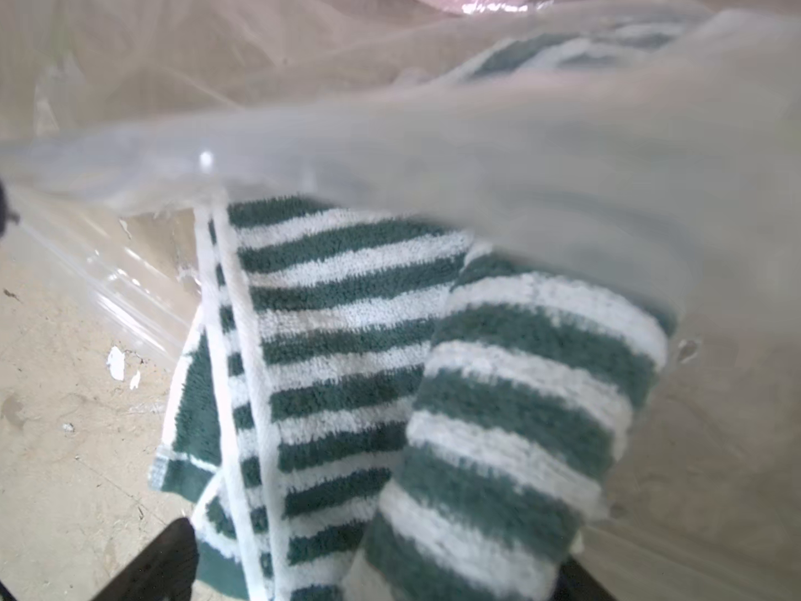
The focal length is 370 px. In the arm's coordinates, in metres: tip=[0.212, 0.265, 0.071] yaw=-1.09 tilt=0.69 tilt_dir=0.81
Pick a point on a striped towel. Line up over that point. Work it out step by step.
Striped towel: at (382, 351)
Where the gripper would land: (349, 538)
Gap right in the image ~ 0.004 m
Gap up in the image ~ 0.047 m
Image right, in the arm's axes = (cos(yaw), sin(yaw)) = (cos(-1.09), sin(-1.09)) = (0.462, -0.887)
Image up, in the arm's axes = (-sin(yaw), cos(yaw)) = (0.887, 0.462)
Move = gap right * image right + gap up * image up = 0.004 * (0.462, -0.887) + 0.047 * (0.887, 0.462) = (0.044, 0.018) m
Goal = tip + move = (0.212, 0.265) + (0.044, 0.018) = (0.256, 0.283) m
Distance to move = sqrt(0.044**2 + 0.018**2) = 0.048 m
Lined up already (within 0.02 m)? 0.048 >= 0.02, so no
